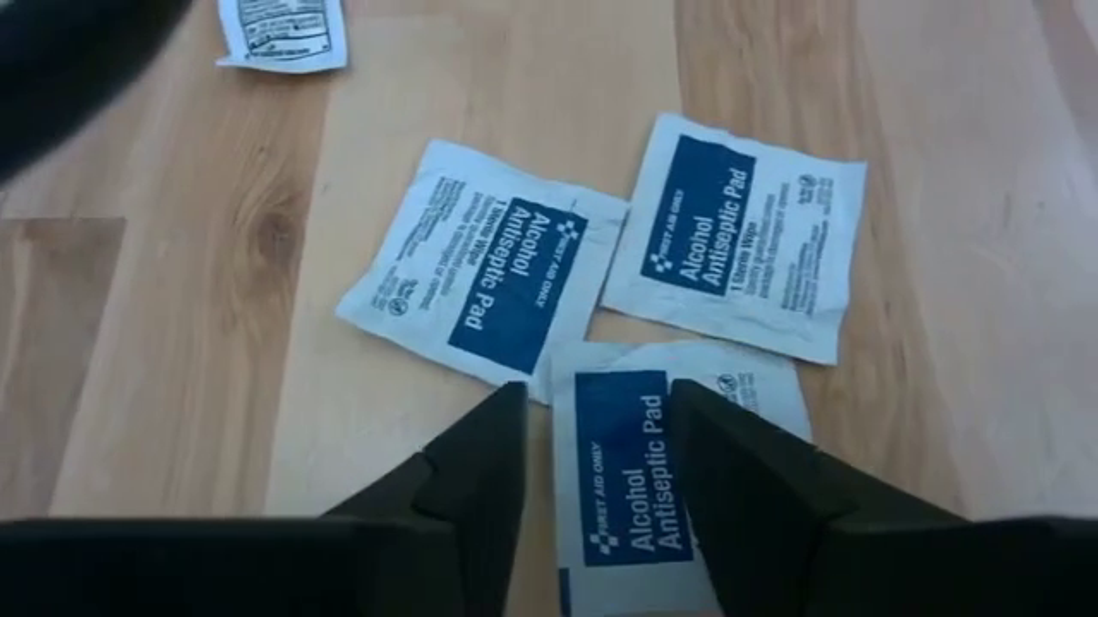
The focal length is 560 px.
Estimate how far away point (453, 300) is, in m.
0.10
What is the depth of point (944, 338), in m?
0.09
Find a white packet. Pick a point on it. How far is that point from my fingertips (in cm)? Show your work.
Where the fingertips would meet: pixel (604, 410), depth: about 11.0 cm
White packet: pixel (729, 271), depth: about 10.1 cm
Forward = object depth - fingertip depth = 10.1 - 11.0 = -0.9 cm
Right of the fingertips: about 2.2 cm
Down from the fingertips: about -2.7 cm
Total distance = sqrt(forward^2 + right^2 + down^2) = sqrt((-0.9)^2 + 2.2^2 + (-2.7)^2) = 3.6 cm
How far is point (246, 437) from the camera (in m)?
0.10
